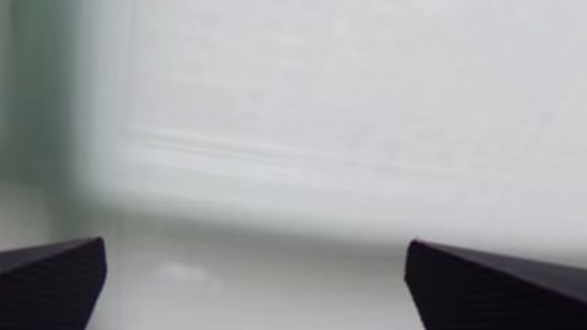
> please estimate depth for the point at 273,295
Depth: 59.4 cm.
> Which is closer: the point at 227,139, the point at 216,248?
That would be the point at 227,139.
> Say how far the point at 21,237 is from the point at 216,248.
It's about 22.4 cm.
> What distance separates the point at 400,68 from the camera?
About 43.8 cm.
> Camera distance of the point at 164,205?
Depth: 50.3 cm.
> Estimate the camera's range to the point at 21,237.
Its depth is about 51.3 cm.
